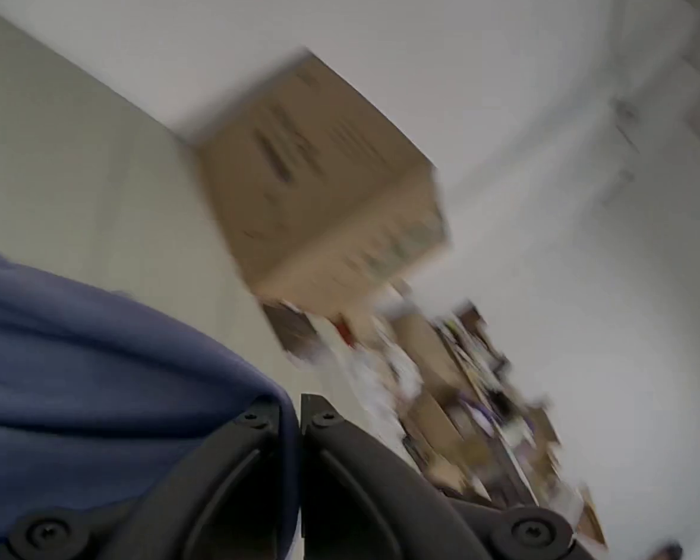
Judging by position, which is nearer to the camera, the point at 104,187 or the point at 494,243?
the point at 104,187

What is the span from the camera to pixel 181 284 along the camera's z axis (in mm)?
541

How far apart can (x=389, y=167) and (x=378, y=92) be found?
69.9 cm

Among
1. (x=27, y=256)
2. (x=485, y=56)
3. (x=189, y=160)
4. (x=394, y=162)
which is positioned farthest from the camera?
(x=485, y=56)

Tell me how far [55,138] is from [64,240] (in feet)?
0.777

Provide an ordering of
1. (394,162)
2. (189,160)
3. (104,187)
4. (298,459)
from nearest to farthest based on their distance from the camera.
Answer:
(298,459), (104,187), (394,162), (189,160)

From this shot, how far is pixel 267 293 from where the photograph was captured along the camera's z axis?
0.789 m

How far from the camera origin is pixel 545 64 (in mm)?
1443

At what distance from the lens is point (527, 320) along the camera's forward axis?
2.727 m

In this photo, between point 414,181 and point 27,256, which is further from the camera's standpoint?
point 414,181

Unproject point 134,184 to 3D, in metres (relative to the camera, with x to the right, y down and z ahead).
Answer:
(-0.429, -0.192, 0.566)

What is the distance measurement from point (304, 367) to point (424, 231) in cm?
49.3

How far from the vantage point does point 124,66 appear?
0.628 metres

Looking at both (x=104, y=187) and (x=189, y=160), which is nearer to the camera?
(x=104, y=187)

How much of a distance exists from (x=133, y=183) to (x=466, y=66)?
1408mm

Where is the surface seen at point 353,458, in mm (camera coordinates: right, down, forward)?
(2, 44, 77)

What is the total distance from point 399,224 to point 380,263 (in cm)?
17.0

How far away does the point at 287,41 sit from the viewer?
33.13 inches

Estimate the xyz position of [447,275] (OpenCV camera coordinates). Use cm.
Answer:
(84.0, -2.9, 284.7)

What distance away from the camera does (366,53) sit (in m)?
1.017

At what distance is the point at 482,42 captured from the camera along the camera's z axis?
1179 millimetres

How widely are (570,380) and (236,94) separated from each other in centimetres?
313.8

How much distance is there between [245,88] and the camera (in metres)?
0.911
